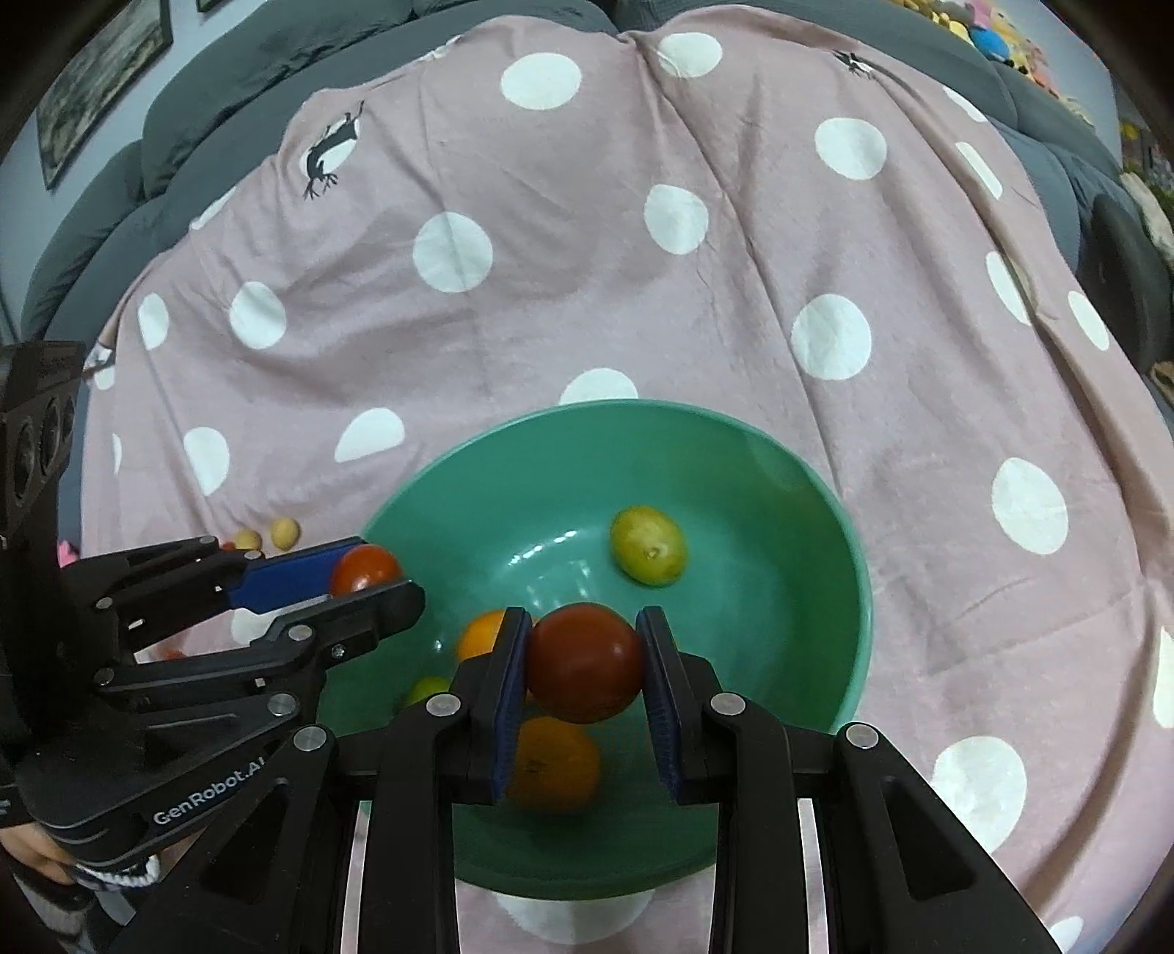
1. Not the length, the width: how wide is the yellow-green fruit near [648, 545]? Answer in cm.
3.9 cm
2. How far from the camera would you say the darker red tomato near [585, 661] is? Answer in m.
0.101 m
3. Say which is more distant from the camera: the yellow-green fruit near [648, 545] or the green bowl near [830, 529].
the yellow-green fruit
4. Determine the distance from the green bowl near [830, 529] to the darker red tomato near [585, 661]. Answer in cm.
10.2 cm
